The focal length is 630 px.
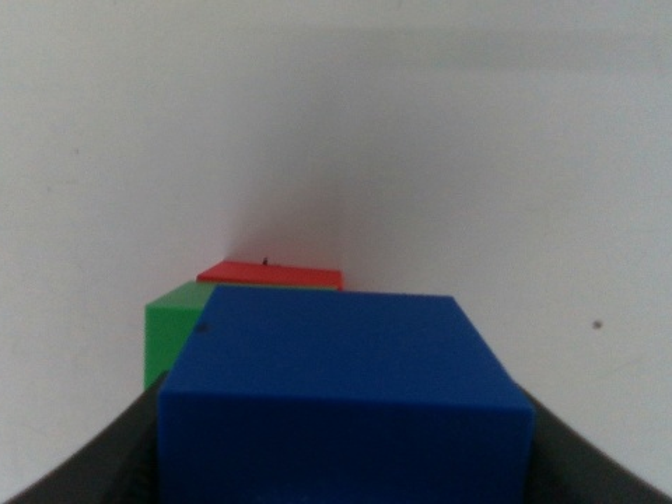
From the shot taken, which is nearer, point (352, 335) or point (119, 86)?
point (352, 335)

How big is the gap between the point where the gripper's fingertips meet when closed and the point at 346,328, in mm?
20

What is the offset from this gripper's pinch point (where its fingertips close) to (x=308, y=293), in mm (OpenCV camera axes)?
(-5, -21, 36)

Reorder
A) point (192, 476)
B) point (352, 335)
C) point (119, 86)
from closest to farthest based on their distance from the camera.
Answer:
point (192, 476)
point (352, 335)
point (119, 86)

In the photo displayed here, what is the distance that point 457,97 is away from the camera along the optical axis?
254 mm

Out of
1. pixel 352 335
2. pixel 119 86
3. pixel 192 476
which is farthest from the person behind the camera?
pixel 119 86

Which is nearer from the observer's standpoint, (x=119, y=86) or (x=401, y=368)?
(x=401, y=368)

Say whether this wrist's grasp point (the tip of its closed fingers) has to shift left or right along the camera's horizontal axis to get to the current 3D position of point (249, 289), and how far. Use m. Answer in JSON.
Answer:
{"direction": "left", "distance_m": 0.020}

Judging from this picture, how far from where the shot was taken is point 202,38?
0.826 ft

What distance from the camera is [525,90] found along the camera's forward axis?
0.254m

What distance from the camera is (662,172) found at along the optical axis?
0.257 m

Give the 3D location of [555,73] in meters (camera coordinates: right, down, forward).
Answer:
(0.085, -0.069, 0.254)

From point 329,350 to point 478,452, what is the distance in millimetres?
32

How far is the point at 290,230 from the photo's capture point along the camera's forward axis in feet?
0.846

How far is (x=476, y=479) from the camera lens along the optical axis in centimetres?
9.6

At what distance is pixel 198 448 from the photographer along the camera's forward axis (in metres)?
0.093

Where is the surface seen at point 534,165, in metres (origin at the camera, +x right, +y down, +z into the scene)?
(0.078, -0.034, 0.257)

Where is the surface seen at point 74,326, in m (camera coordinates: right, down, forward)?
(-0.111, 0.032, 0.263)

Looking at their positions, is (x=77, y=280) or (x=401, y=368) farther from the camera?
(x=77, y=280)

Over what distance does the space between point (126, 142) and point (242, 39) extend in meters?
0.063

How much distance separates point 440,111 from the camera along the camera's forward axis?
0.255 m

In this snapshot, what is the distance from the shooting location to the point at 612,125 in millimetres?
256

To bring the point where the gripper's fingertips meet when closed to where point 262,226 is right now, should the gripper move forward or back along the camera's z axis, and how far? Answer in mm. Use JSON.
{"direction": "forward", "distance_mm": 140}

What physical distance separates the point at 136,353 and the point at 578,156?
0.644 feet

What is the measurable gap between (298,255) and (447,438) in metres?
0.166

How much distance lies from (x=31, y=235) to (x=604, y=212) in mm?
233

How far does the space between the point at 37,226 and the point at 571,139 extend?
0.220m
